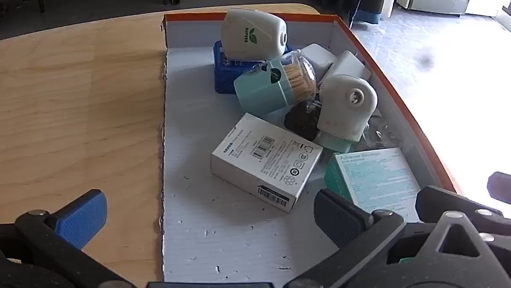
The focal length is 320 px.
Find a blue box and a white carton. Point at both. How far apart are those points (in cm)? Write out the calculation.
Blue box: at (226, 70), depth ≈ 30.8 cm
White carton: at (262, 158), depth ≈ 24.9 cm
Gap across the image ≈ 8.1 cm
Depth gap = 30.8 − 24.9 = 5.9 cm
Distance = √(gap across the image² + depth gap²) = √(8.1² + 5.9²) = 10.0 cm
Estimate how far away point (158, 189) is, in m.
0.252
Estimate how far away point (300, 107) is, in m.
0.287
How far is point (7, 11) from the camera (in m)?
1.306
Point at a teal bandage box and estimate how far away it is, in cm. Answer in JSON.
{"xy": [377, 179], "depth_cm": 23.2}
